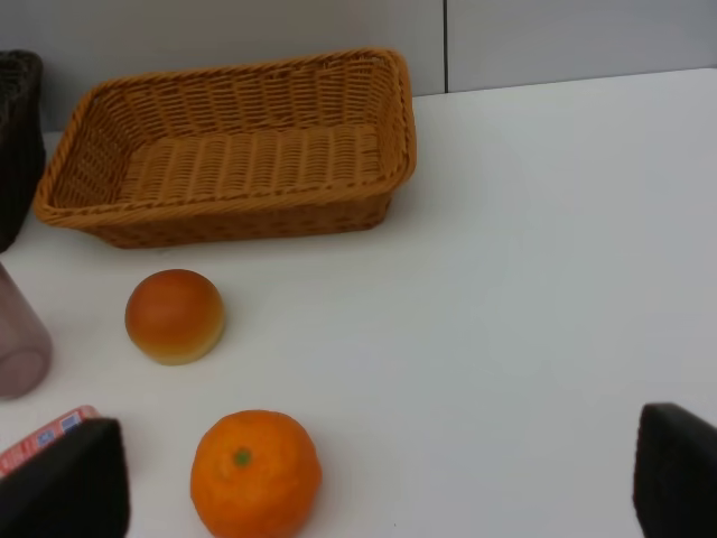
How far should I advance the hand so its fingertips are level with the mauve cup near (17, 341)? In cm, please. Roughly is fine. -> 30 centimeters.
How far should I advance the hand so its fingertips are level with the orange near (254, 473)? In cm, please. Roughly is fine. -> 19 centimeters.
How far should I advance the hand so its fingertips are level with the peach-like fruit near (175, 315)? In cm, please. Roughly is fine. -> 31 centimeters.
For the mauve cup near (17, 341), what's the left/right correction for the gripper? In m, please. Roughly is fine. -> 0.23 meters to the left.
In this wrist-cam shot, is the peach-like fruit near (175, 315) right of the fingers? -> No.
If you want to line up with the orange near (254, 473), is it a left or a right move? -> Left.
